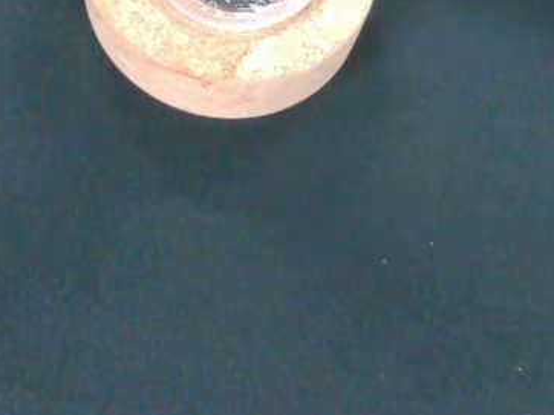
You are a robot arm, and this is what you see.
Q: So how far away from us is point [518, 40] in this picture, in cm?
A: Roughly 27.8 centimetres.
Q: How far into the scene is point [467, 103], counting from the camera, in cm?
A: Looks like 27.1 centimetres.
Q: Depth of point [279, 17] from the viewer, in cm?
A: Around 23.6 centimetres.
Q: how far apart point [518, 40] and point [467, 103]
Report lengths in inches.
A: My estimate is 1.1 inches.
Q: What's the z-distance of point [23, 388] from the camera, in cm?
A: The depth is 24.0 centimetres.
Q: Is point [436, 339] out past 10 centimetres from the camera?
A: Yes.
